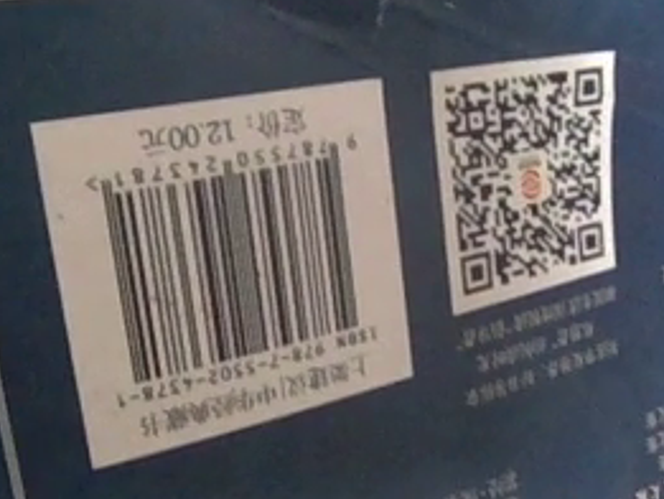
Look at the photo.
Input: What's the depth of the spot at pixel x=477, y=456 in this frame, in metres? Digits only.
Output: 0.105
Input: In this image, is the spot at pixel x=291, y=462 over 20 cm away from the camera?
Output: no
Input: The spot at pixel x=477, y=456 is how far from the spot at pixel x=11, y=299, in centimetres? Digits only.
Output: 5.1
